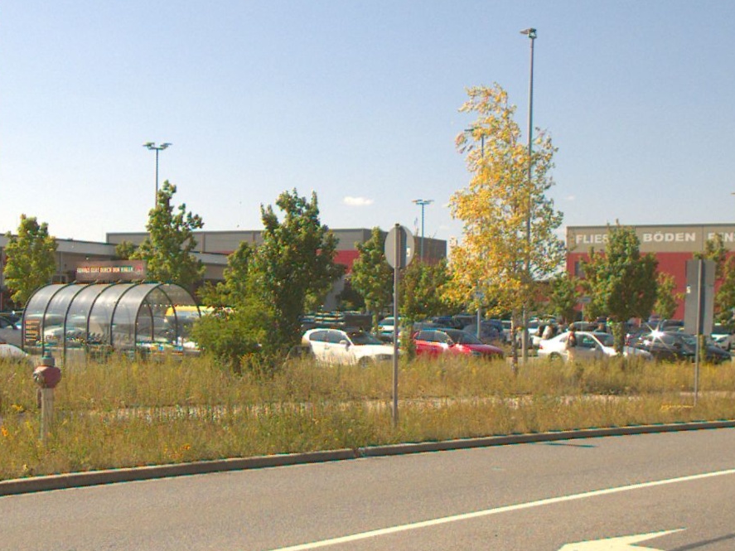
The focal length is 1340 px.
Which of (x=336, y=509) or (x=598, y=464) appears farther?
(x=598, y=464)

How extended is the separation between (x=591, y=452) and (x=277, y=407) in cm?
434

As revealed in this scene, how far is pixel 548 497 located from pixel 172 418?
6264 mm

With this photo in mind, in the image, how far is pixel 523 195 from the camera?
105 feet

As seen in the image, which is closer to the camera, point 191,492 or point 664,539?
point 664,539

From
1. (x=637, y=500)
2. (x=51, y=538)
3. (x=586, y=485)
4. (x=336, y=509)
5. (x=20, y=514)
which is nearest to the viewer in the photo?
(x=51, y=538)

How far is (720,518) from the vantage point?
1054cm

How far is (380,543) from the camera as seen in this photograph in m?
8.98

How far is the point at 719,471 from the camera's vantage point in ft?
45.9

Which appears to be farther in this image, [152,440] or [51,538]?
[152,440]

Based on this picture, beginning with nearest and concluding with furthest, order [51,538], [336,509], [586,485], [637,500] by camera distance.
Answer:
[51,538] < [336,509] < [637,500] < [586,485]

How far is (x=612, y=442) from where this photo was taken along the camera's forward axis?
58.1 feet

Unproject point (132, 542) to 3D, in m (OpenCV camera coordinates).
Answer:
(-1.58, 1.72, 8.92)

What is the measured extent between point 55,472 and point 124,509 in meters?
1.89

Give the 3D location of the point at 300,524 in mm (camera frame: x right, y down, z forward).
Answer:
(-490, 1723, 9689)

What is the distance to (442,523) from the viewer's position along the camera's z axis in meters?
9.94

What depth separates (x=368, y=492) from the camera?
11.7 metres

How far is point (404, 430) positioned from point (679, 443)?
352 centimetres

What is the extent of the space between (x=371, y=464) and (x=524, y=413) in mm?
5502

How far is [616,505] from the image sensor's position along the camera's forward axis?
11.1m

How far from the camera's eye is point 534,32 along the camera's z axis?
4347cm

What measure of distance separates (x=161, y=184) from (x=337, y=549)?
143 feet

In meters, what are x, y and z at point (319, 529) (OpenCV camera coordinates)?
(-0.34, 1.74, 9.59)
